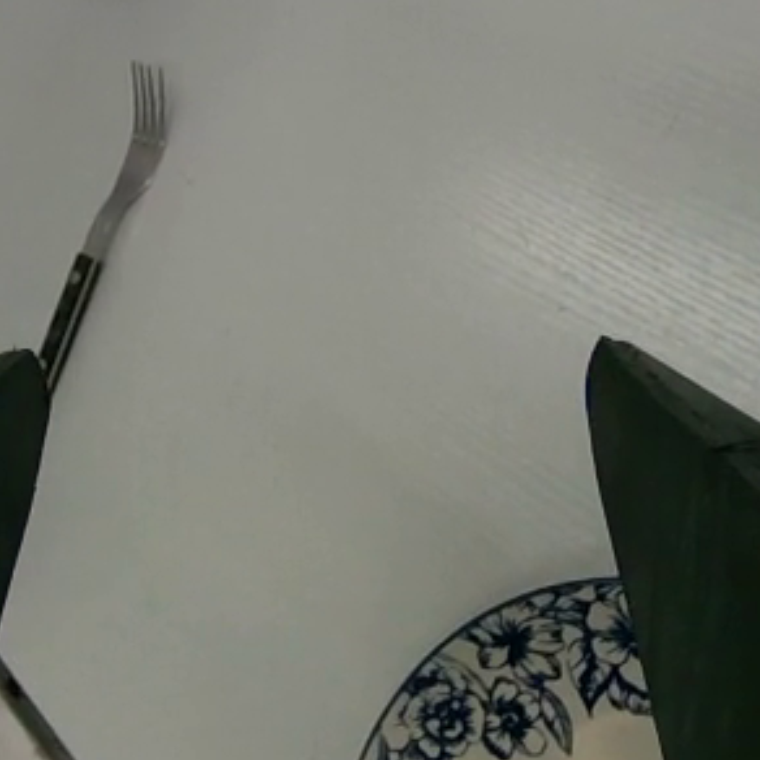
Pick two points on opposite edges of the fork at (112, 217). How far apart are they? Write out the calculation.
Physical size ≈ 14.3 cm
Edge pixels: (72, 344), (159, 71)
Size in pixels = √((159 − 72)² + (344 − 71)²) = 287 px
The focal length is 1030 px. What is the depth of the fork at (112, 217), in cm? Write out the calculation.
Depth = focal length × physical size ÷ size in pixels = 1030 × 14.3 ÷ 287 = 51.3 cm
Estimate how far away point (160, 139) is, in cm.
50.8
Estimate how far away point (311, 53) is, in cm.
46.3
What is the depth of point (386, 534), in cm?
37.9
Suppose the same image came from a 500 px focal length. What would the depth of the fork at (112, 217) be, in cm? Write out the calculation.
Depth = focal length × physical size ÷ size in pixels = 500 × 14.3 ÷ 287 = 24.9 cm
